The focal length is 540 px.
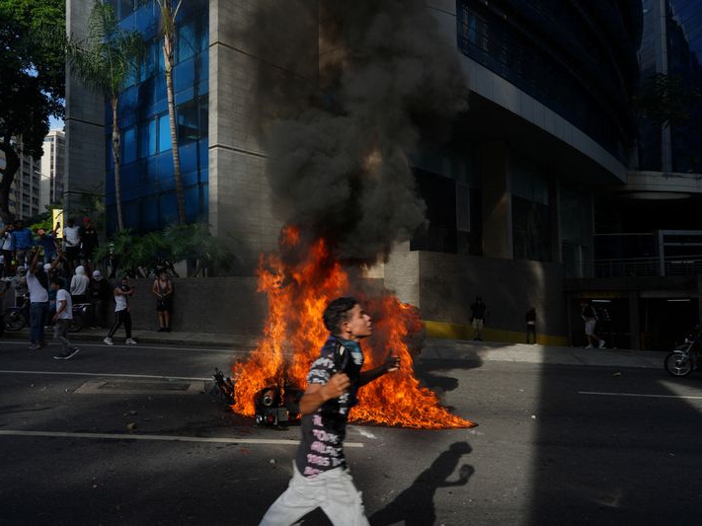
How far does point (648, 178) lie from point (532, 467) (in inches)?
1282

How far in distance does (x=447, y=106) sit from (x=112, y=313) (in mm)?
10825

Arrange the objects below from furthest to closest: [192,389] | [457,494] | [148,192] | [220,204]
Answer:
[148,192] > [220,204] > [192,389] > [457,494]

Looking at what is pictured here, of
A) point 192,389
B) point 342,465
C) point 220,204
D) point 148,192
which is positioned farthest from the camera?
point 148,192

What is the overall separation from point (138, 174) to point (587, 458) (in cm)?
1957

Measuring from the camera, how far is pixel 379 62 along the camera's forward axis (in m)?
8.61

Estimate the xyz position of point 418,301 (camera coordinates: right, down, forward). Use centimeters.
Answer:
(203, 116, 1620)

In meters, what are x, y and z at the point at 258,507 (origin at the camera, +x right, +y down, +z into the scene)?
(-0.68, 1.80, 3.98)

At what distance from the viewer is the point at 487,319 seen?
19389 millimetres

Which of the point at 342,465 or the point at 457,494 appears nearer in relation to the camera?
the point at 342,465

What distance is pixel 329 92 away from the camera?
908 cm

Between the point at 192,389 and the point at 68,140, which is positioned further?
the point at 68,140

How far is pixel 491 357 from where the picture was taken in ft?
41.6

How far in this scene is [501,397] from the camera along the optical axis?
8.05 meters

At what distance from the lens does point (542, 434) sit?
19.8 feet

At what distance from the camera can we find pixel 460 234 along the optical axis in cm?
2324

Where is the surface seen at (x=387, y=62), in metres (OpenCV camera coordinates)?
(0.59, -3.23, 8.65)

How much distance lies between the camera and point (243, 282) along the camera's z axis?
14.2 metres

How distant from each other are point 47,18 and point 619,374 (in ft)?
88.3

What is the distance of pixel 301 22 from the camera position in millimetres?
9672

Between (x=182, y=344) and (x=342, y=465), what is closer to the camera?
(x=342, y=465)

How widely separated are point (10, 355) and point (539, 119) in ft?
63.4

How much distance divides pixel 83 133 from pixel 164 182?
600cm
